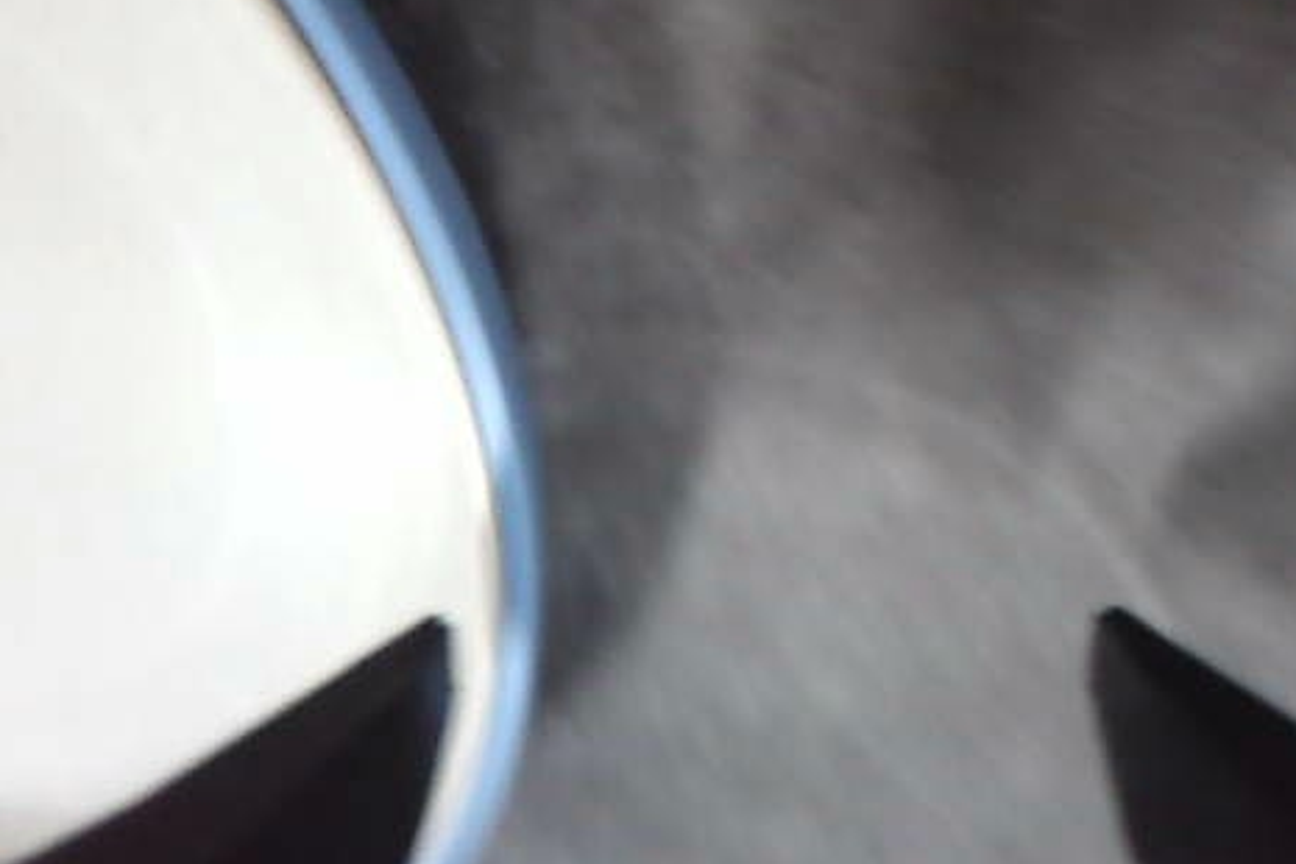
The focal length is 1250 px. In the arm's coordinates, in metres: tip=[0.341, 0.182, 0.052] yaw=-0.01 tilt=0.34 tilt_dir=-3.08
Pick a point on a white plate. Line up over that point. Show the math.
White plate: pixel (110, 383)
Where the gripper would land: (853, 529)
Gap right in the picture ≈ -0.088 m
Gap up in the picture ≈ 0.011 m
Picture right, in the arm's axes = (cos(yaw), sin(yaw)) = (cos(-0.01), sin(-0.01)) = (1.000, -0.010)
Picture up, in the arm's axes = (-sin(yaw), cos(yaw)) = (0.010, 1.000)
Move = gap right * picture right + gap up * picture up = -0.088 * (1.000, -0.010) + 0.011 * (0.010, 1.000) = (-0.088, 0.012) m
New position = tip + move = (0.341, 0.182) + (-0.088, 0.012) = (0.253, 0.194) m
Distance to move = sqrt((-0.088)^2 + 0.012^2) = 0.089 m
Already lined up (within 0.02 m)? 0.089 >= 0.02, so no
